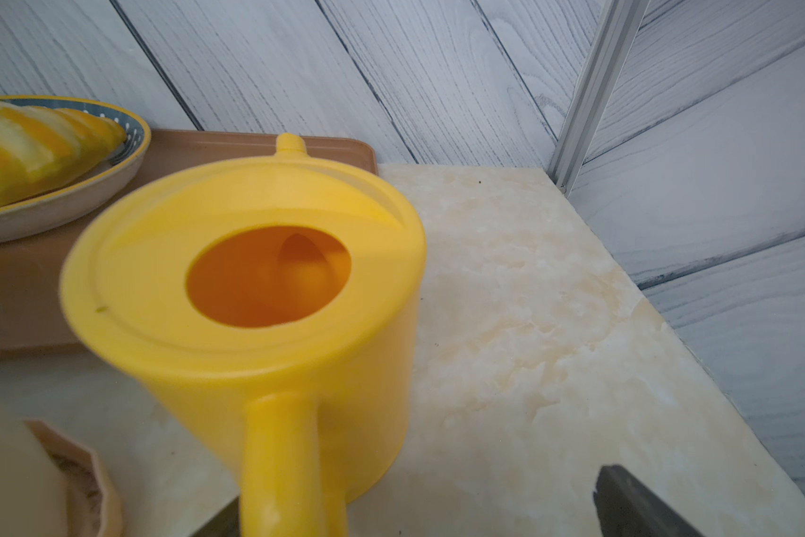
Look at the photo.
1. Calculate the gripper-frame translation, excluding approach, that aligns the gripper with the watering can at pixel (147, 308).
6.9 centimeters to the left and 5.2 centimeters up
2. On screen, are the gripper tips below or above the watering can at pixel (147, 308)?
below
